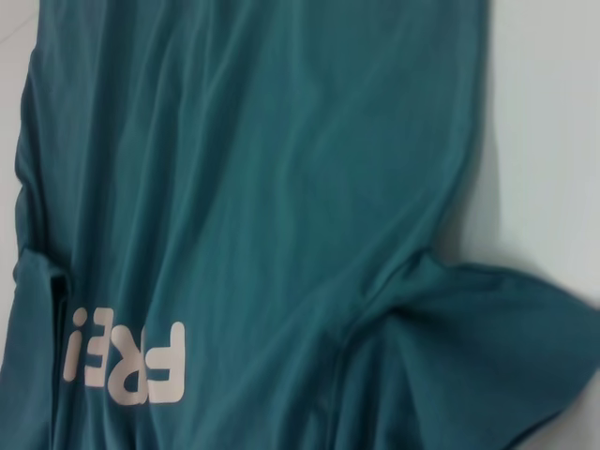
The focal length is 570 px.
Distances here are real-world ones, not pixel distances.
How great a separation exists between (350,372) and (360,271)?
46 mm

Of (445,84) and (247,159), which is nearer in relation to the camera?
(445,84)

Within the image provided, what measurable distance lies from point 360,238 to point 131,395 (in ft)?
0.647

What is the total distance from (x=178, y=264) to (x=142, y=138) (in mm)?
105

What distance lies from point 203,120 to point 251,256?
9.5cm

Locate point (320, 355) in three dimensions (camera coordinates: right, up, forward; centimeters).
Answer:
(0.7, -6.1, 26.8)

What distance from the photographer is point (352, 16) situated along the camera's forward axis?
28.8 cm

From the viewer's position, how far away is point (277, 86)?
31.8 centimetres

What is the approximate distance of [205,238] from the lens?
34.3 cm

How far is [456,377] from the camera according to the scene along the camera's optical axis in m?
0.221

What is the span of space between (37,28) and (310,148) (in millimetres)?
427

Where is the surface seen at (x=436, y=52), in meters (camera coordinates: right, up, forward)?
(0.058, 0.077, 0.252)

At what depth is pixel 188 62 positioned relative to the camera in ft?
1.238

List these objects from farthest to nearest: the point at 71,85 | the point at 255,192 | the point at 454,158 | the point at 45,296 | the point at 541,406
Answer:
the point at 71,85 > the point at 45,296 > the point at 255,192 > the point at 454,158 > the point at 541,406

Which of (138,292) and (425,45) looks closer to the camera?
(425,45)

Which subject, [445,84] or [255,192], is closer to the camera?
[445,84]

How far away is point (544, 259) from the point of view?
0.212 m

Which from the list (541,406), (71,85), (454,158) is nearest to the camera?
(541,406)

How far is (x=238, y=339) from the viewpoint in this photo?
31.0 cm

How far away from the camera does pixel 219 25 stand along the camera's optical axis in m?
0.360

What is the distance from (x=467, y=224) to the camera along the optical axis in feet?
0.769

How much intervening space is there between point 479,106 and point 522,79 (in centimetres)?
1.9

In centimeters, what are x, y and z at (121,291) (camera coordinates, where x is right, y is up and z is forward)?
(-12.0, -4.2, 37.4)
